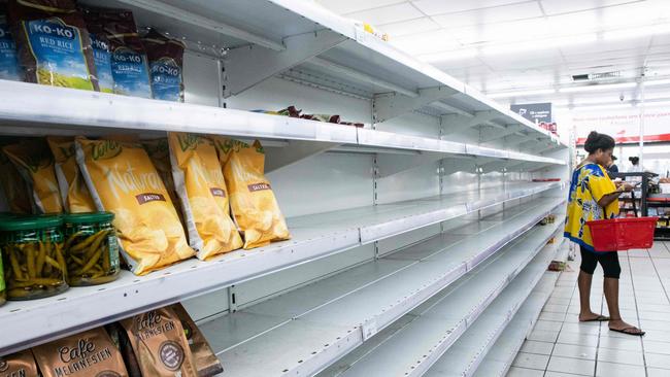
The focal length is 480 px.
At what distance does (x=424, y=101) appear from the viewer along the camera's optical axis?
2.65 metres

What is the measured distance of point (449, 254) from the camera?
3031 millimetres

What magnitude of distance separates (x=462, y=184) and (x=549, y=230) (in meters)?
2.07

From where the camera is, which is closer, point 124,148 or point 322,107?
point 124,148

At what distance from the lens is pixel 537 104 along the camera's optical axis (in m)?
9.61

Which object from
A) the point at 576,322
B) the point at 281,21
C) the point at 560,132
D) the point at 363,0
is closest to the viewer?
the point at 281,21

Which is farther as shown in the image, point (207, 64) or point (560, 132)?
point (560, 132)

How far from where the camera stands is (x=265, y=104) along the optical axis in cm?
196

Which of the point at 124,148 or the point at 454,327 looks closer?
the point at 124,148

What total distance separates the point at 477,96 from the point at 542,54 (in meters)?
6.26

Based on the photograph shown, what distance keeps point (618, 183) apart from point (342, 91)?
12.7 feet

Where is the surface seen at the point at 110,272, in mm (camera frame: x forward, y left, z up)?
(869, 407, -153)

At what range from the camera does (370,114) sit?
287 cm

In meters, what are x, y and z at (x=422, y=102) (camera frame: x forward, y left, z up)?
(2.65, -0.48, 0.48)

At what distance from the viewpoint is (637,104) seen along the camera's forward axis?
14445 millimetres

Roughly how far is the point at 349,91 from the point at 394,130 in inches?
29.8

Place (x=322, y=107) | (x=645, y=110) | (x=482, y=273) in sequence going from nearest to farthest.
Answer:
(x=322, y=107), (x=482, y=273), (x=645, y=110)

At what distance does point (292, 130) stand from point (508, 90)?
11.6 meters

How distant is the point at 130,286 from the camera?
0.83 m

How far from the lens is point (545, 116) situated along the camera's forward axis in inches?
369

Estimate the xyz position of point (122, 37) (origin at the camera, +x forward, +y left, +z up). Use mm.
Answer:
(1117, 497, 352)

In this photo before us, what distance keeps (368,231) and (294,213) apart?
504 mm

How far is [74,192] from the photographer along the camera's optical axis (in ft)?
3.21
